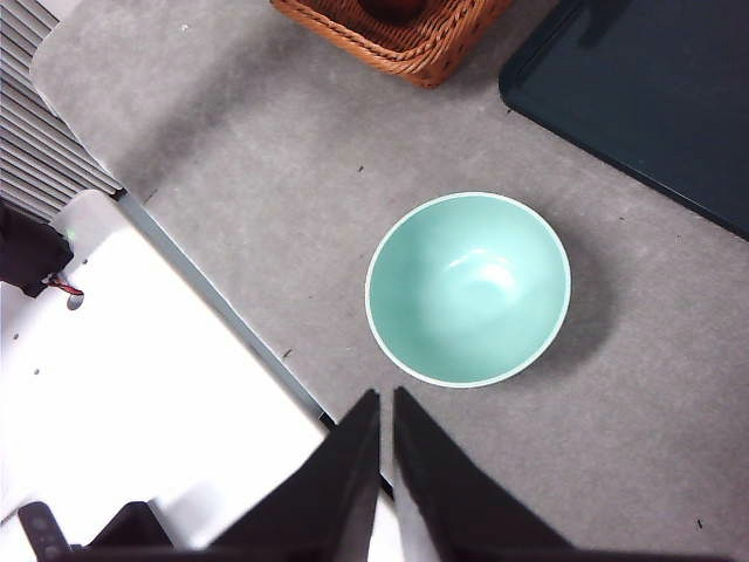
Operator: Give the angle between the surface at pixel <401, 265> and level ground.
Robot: 59°
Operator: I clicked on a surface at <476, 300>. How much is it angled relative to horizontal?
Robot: 2°
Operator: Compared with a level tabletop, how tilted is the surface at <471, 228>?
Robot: 65°
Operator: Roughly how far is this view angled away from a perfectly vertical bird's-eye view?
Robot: 28°
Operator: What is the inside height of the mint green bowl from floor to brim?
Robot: 45 millimetres
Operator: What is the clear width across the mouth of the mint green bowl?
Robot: 117 millimetres
